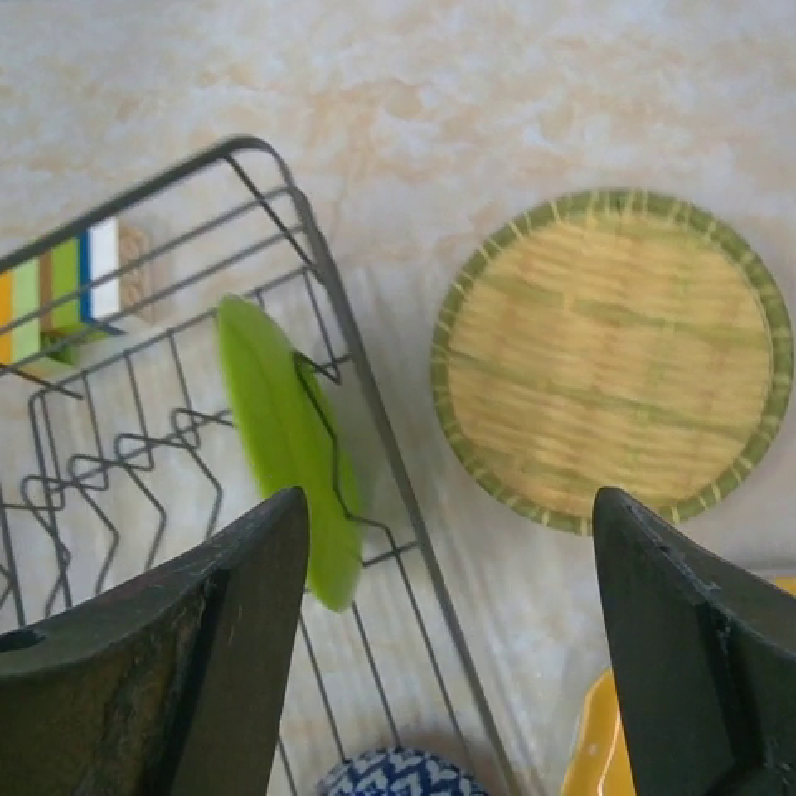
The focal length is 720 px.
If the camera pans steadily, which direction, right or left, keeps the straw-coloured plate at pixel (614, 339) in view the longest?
Right.
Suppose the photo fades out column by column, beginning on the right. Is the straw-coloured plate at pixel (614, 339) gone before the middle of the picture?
Yes.
